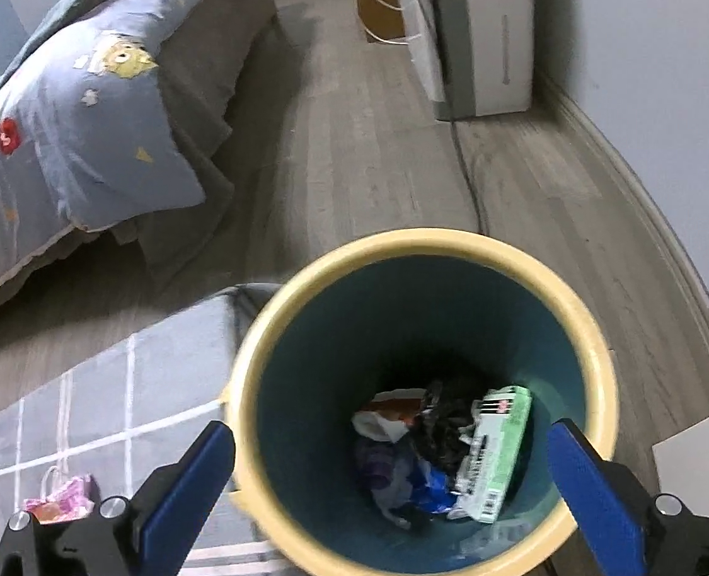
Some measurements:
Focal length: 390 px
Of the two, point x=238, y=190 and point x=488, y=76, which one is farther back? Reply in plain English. The farther one is point x=238, y=190.
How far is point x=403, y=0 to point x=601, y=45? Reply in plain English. ~52.1 centimetres
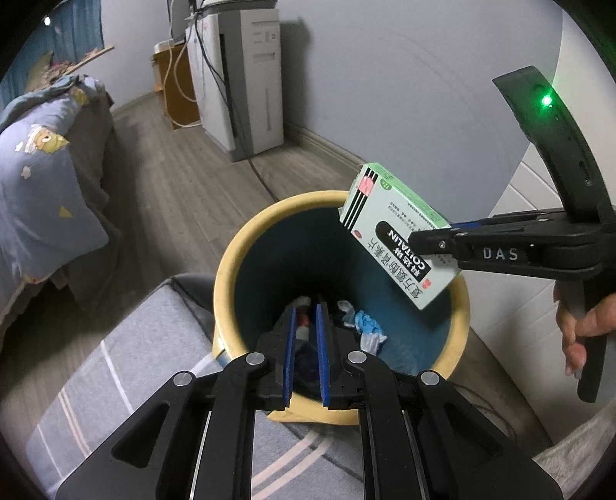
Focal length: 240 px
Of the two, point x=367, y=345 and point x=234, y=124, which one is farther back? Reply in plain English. The farther one is point x=234, y=124.
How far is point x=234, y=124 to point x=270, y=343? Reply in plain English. ~80.4 centimetres
